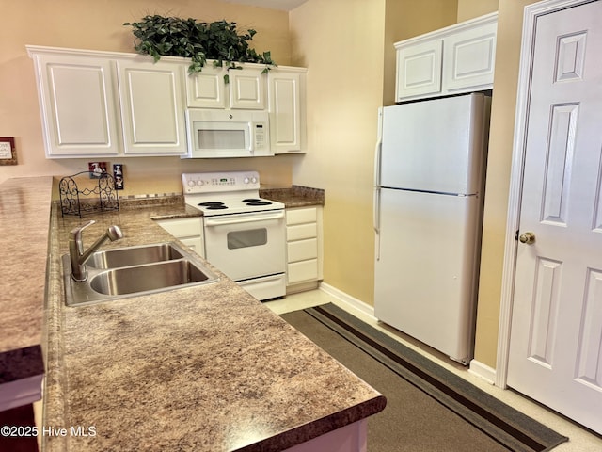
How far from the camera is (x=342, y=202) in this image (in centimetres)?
354

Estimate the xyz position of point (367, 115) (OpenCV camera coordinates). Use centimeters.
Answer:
(52, -86, 313)

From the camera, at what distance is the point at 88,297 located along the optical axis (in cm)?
146

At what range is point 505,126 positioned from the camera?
2.17 m

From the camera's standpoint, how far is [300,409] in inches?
32.0

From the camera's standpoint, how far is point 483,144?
2354 mm

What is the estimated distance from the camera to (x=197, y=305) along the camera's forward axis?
1.35m

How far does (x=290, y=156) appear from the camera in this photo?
4.25 metres

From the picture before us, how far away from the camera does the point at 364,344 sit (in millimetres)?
2889

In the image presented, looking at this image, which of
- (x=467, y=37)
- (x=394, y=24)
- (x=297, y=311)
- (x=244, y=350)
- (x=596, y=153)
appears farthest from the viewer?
(x=297, y=311)

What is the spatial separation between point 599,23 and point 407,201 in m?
1.35

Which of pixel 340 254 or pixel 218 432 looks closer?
pixel 218 432

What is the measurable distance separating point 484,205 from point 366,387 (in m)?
1.78

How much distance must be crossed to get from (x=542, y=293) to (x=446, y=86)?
1373 millimetres

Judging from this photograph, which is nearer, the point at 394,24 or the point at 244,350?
the point at 244,350

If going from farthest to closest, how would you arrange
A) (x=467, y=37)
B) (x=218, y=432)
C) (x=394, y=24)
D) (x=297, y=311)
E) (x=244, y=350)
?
(x=297, y=311) > (x=394, y=24) > (x=467, y=37) > (x=244, y=350) > (x=218, y=432)

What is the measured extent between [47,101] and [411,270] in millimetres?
2842

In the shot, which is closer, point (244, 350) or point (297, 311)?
point (244, 350)

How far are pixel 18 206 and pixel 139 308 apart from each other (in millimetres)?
612

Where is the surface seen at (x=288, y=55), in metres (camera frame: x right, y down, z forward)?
(-0.13, -1.74, 4.09)

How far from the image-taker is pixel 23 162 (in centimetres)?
313

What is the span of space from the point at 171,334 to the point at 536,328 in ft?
6.23

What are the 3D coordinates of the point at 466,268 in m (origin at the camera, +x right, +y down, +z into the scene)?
(1.01, 0.26, 2.46)
